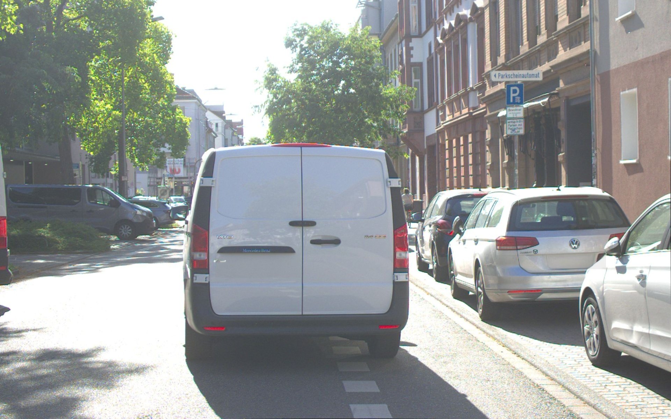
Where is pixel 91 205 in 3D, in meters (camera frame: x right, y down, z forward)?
(-8.46, 0.02, 41.95)

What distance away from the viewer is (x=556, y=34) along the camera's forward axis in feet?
100

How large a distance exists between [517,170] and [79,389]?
91.4ft

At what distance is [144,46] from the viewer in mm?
45980

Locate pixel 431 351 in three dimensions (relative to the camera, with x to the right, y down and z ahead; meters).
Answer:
(0.92, 1.36, 11.19)

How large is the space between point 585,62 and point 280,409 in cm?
1983

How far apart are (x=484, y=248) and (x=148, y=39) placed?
34.0 metres

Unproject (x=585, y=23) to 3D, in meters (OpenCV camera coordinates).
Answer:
(5.66, -4.05, 26.87)

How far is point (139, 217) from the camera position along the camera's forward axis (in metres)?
42.0

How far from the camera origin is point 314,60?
43928 millimetres

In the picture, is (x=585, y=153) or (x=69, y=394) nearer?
(x=69, y=394)

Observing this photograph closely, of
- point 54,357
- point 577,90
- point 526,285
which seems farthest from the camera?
point 577,90

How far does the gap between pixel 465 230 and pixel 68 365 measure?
660cm

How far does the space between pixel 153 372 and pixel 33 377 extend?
0.97 metres

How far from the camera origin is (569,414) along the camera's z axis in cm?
830

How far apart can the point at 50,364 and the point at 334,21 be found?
3643 cm

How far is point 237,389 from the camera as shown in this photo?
9.12 meters

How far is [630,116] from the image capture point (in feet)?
77.7

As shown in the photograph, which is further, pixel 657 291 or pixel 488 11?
pixel 488 11

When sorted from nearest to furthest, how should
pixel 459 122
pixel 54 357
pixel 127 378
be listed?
pixel 127 378
pixel 54 357
pixel 459 122

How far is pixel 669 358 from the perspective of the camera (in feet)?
27.2

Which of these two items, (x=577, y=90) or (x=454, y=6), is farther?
(x=454, y=6)

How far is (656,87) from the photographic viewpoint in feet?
72.3
